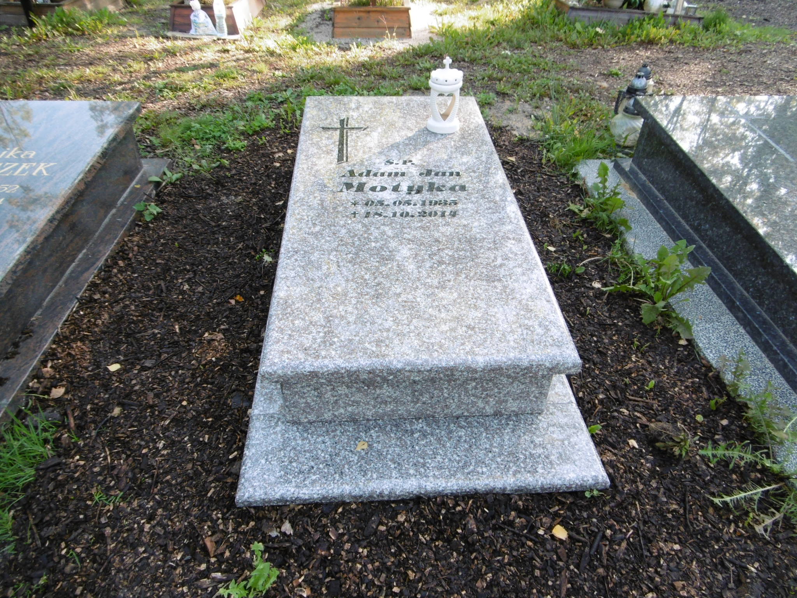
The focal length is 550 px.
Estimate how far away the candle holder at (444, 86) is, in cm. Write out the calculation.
Edge pixels: (447, 56), (442, 133)
True size ~ 32.2 cm
Apparent size = sqrt((447 - 442)**2 + (133 - 56)**2) = 77 px
Depth = focal length * true size / apparent size = 550 * 32.2 / 77 = 230.0 cm
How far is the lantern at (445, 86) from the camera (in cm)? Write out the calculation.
Edge pixels: (447, 56), (442, 133)
True size ~ 32.2 cm
Apparent size = sqrt((447 - 442)**2 + (133 - 56)**2) = 77 px
Depth = focal length * true size / apparent size = 550 * 32.2 / 77 = 230.0 cm
